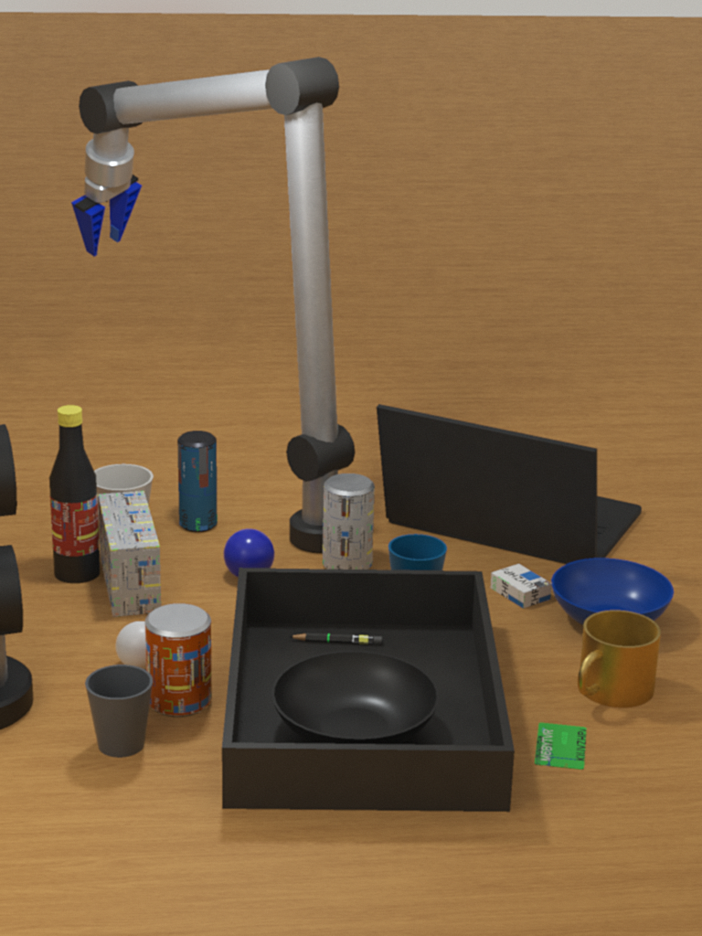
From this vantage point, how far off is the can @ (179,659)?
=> 193 centimetres.
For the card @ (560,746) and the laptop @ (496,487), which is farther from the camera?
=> The laptop.
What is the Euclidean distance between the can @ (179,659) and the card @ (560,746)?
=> 43 centimetres.
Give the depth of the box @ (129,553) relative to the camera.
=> 215 centimetres.
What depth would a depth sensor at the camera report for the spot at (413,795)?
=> 181 centimetres.
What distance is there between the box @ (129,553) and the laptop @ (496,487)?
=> 50 centimetres.
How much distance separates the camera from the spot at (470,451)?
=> 230 centimetres.
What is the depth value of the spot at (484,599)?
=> 208 centimetres.
